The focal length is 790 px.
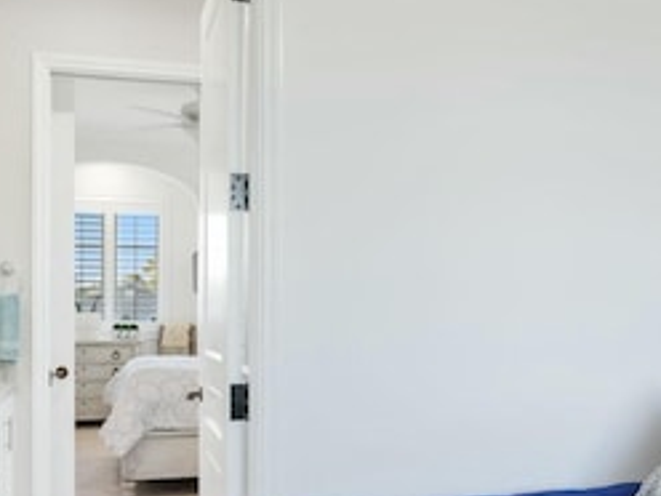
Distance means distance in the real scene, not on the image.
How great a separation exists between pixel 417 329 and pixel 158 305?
7.19 metres

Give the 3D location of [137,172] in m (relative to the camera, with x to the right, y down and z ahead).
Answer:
(-2.20, -0.84, 9.01)

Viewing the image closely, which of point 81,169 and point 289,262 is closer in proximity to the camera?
point 289,262

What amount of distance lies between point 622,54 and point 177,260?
23.5 ft

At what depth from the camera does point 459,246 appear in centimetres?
219

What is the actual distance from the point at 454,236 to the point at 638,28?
85 centimetres

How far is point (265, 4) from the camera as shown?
206 centimetres

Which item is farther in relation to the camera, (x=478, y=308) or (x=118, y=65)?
(x=118, y=65)

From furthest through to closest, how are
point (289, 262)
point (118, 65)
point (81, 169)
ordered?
point (81, 169) → point (118, 65) → point (289, 262)

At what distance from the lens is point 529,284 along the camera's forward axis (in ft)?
7.38

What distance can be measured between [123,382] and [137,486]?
0.68 m

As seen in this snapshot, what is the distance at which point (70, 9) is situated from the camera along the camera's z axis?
359cm

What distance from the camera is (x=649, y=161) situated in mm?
2384

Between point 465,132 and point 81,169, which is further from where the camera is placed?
point 81,169

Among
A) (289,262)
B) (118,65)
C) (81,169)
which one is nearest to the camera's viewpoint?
(289,262)

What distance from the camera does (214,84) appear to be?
8.33ft

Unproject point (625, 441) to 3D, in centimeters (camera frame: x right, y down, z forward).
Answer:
(86, 57, 232)

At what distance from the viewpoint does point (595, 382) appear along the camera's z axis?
2292 mm

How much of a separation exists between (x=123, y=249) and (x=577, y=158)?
7263 mm

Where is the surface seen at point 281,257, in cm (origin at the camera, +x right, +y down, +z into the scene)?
(-13, 3, 203)

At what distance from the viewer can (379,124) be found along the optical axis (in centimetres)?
214

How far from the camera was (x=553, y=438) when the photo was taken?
2.24m

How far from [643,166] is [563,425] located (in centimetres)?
79
